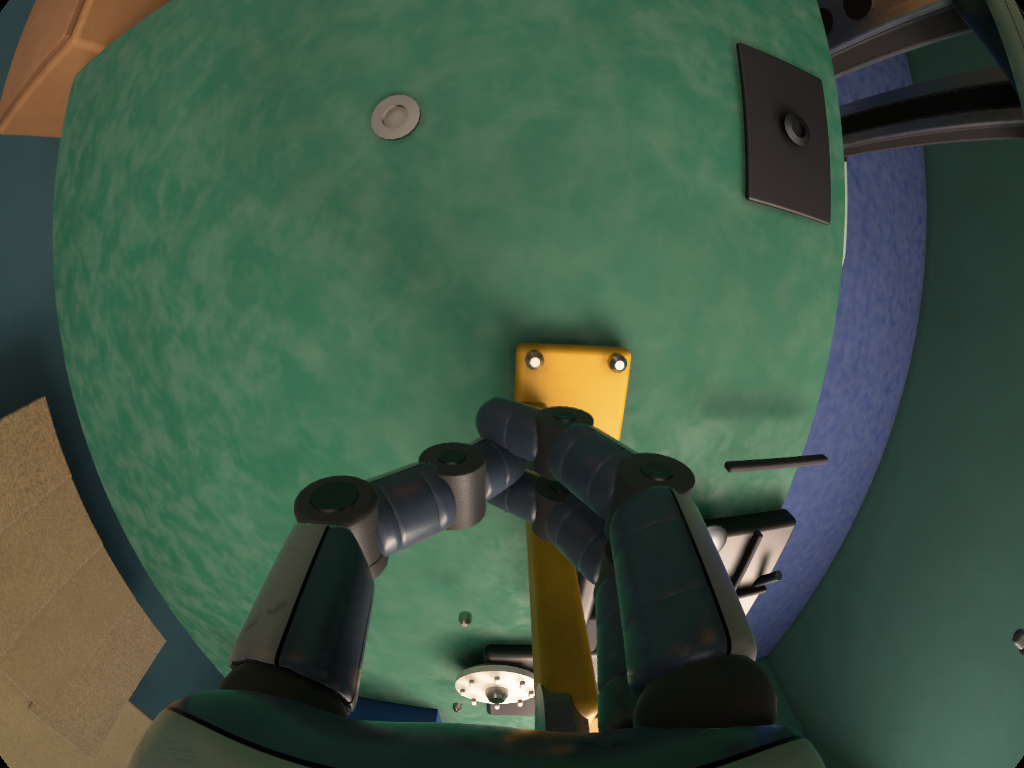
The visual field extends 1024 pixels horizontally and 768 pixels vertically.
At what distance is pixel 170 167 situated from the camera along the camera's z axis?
0.846 ft

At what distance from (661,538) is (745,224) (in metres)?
0.355

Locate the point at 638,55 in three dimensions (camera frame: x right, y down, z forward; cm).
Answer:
(11.5, -29.8, 24.2)

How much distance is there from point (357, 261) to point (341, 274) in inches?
0.77

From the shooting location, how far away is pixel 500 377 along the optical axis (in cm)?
34.1

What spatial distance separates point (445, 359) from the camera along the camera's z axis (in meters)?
0.336

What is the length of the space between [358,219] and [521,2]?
259 millimetres

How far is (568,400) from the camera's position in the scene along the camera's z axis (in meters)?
0.327

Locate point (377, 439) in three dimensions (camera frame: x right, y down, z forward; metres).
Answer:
(-0.134, 0.055, 0.362)

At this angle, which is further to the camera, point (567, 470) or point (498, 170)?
point (498, 170)

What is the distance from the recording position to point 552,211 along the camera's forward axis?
0.294m

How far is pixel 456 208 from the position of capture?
0.961 ft

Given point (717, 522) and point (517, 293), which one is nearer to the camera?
point (517, 293)

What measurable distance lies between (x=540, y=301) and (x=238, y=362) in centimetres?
32.0

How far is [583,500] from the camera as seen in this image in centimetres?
8.7

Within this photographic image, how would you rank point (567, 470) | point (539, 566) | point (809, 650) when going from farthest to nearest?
point (809, 650), point (539, 566), point (567, 470)

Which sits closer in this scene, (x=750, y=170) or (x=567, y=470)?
(x=567, y=470)

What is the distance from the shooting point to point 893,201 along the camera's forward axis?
2.863 feet

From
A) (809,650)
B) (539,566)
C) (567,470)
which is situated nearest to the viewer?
(567,470)

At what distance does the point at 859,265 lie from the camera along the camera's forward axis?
3.201ft

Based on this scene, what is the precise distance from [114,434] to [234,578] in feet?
1.020

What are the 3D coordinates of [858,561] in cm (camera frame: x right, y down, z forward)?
(185.3, 94.9, 127.8)

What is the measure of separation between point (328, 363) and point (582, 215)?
267mm
